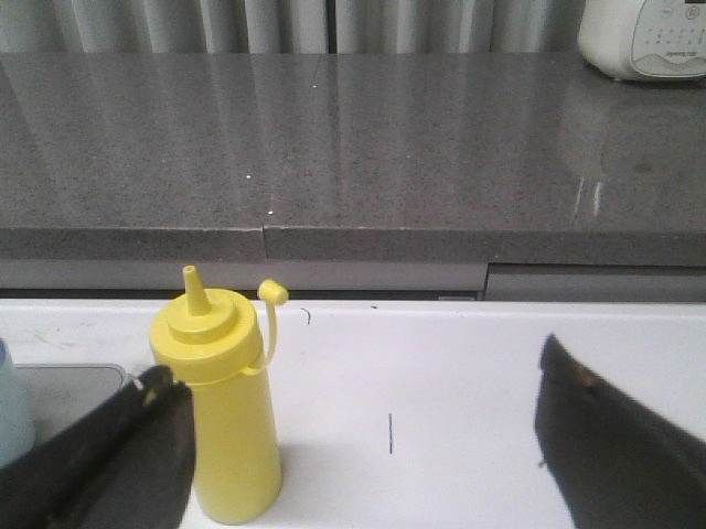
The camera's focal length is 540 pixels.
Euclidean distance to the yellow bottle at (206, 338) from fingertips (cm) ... 20
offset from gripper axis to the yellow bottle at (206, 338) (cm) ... left: 8; down: 8
